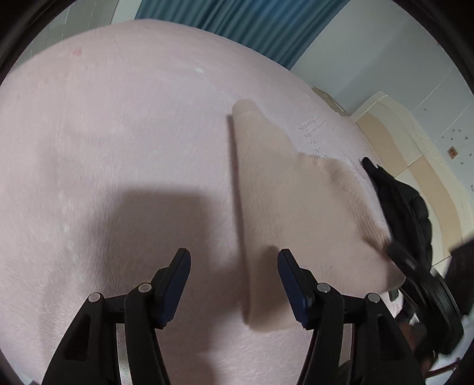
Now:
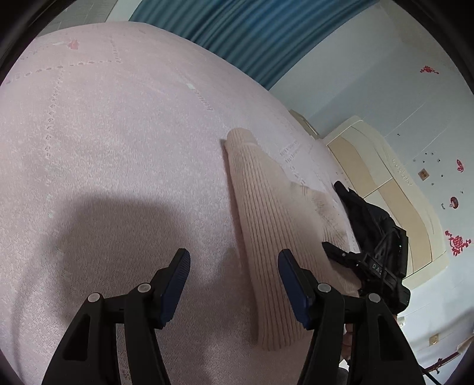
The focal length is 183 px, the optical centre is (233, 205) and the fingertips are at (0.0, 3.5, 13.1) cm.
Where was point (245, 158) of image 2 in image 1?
[247, 127]
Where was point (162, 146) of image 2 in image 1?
[166, 128]
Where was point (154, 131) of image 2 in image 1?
[159, 115]
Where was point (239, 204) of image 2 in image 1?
[241, 174]
